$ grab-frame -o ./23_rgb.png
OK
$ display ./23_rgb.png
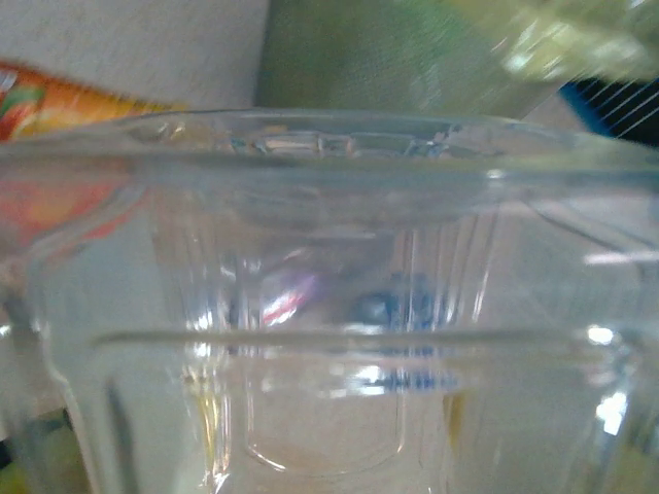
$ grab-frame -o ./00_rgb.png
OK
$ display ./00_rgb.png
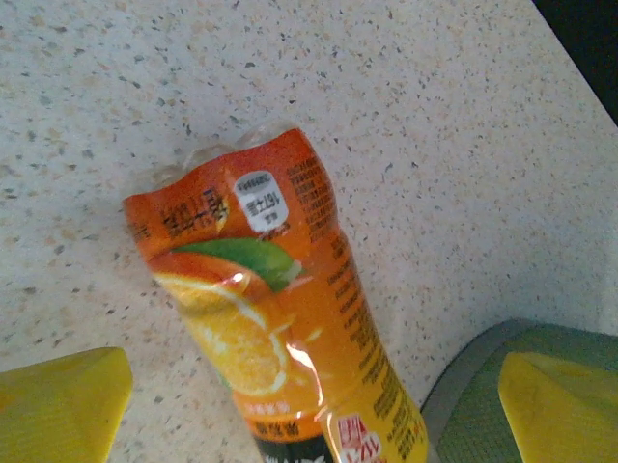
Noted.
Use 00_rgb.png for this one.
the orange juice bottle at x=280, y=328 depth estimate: 10.3 centimetres.
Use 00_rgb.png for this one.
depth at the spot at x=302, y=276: 10.2 centimetres.
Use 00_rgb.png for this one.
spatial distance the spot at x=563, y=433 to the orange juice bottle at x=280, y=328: 6.6 centimetres.
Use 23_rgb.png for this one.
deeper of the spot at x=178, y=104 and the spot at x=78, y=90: The spot at x=178, y=104.
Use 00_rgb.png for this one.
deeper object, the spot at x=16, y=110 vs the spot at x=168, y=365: The spot at x=168, y=365.
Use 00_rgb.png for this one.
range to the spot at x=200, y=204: 9.3 centimetres.
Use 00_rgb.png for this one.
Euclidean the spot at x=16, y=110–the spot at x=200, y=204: 8.1 centimetres.
